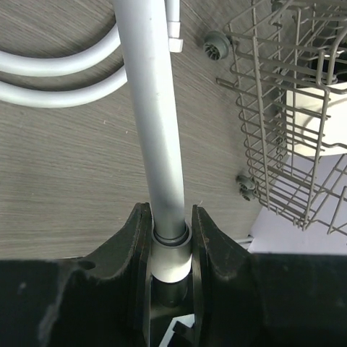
Question: Which is nearer in depth, the surface at (29, 18) or the hose seen at (153, 108)?
Answer: Of the surface at (29, 18) and the hose seen at (153, 108), the camera is closer to the hose seen at (153, 108).

Question: the depth at the surface at (190, 160) in cm?
Answer: The distance between the camera and the surface at (190, 160) comes out to 45.3 centimetres.

Question: Is the surface at (94, 196) further away from the camera than the surface at (125, 255)? Write 1 for yes and 0 for no.
Answer: 1

